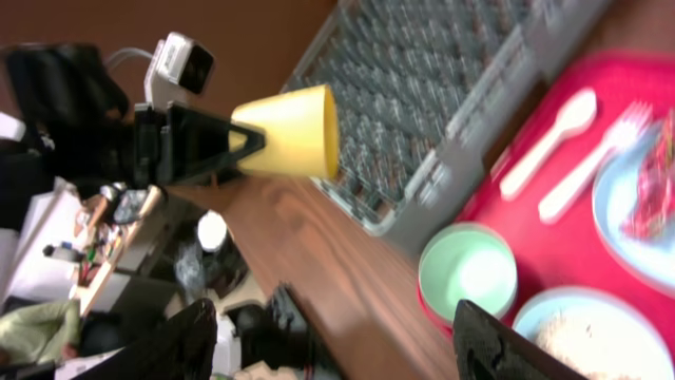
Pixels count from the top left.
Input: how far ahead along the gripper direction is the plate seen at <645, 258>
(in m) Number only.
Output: 0.207
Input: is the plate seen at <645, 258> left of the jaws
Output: No
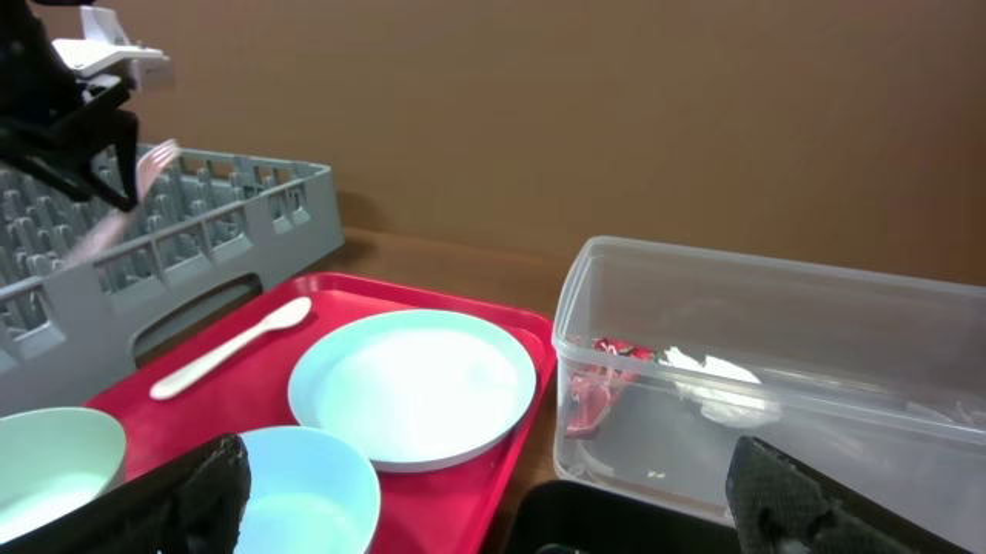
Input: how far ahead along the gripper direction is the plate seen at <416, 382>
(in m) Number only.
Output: 0.255
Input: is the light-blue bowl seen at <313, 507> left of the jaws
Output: Yes
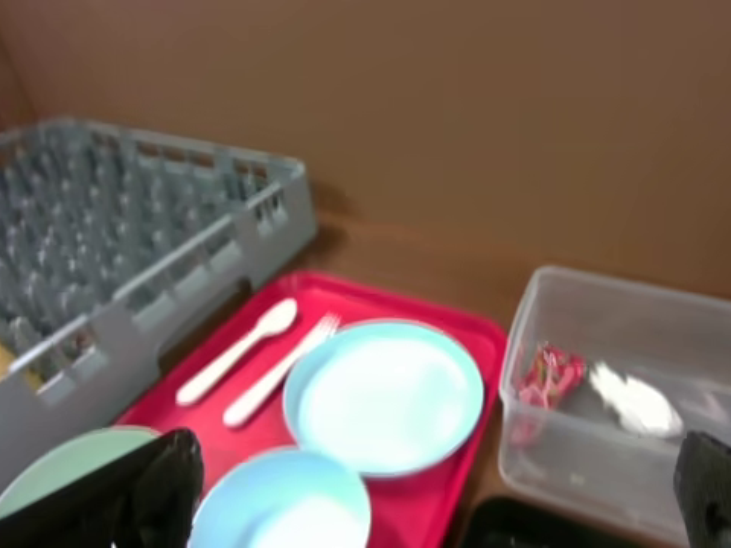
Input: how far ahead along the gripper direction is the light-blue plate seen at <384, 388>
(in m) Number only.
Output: 0.318
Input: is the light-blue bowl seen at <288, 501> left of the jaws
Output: Yes
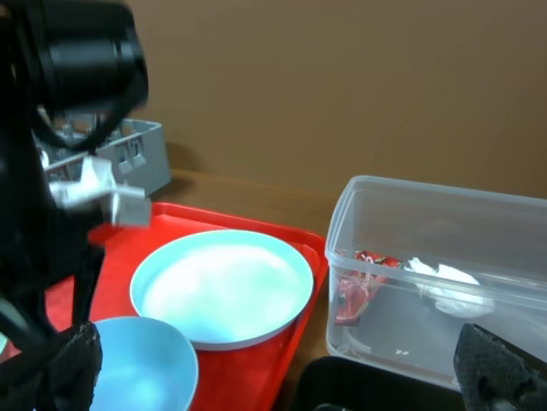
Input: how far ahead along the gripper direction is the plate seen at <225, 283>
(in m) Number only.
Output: 0.256
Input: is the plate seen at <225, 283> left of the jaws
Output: Yes
